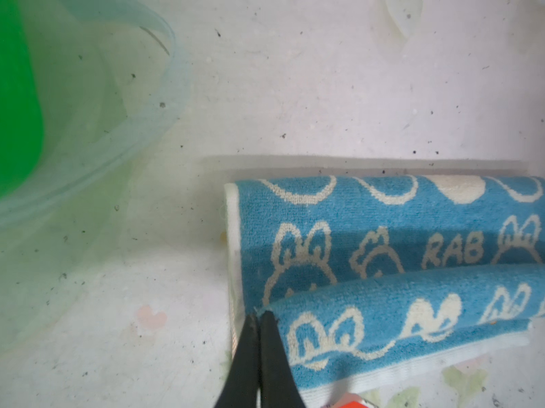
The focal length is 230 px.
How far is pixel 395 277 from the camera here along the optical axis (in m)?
0.132

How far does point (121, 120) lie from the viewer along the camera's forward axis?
0.384ft

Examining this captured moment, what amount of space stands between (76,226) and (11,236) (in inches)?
1.10

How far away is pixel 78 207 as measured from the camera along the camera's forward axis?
114mm

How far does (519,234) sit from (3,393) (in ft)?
1.107

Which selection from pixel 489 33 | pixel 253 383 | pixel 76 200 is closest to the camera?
pixel 253 383

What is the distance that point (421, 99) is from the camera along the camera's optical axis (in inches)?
6.91

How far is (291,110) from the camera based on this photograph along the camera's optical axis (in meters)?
0.145

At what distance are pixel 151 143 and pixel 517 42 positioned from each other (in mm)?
301

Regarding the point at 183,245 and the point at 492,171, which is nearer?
the point at 183,245

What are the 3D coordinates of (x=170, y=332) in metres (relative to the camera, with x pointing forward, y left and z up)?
(0.133, 0.060, -0.070)

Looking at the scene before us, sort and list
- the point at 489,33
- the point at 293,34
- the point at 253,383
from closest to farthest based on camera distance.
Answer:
the point at 253,383
the point at 293,34
the point at 489,33

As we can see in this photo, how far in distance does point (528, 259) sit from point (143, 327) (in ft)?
0.927

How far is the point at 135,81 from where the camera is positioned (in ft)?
0.386

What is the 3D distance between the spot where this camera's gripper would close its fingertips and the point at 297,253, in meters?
0.046

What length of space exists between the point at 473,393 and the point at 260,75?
0.984ft

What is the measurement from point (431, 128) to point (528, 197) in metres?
0.086

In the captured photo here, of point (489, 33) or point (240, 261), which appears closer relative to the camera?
point (240, 261)

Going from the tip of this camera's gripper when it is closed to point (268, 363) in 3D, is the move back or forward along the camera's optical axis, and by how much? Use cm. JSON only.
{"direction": "back", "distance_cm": 2.7}

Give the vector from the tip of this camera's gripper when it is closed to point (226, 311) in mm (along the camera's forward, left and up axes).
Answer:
(47, 23, -14)

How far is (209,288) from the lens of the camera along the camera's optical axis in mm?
138

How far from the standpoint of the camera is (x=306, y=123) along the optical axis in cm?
14.9

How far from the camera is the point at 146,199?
0.406 ft

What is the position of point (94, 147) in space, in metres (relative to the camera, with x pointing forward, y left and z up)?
(0.114, 0.093, 0.028)

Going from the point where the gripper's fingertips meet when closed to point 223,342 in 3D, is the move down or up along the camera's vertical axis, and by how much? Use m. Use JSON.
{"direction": "down", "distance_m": 0.032}

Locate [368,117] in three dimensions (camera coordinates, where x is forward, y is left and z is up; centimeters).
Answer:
(16.3, -6.7, 5.7)

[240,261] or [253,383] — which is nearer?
[253,383]
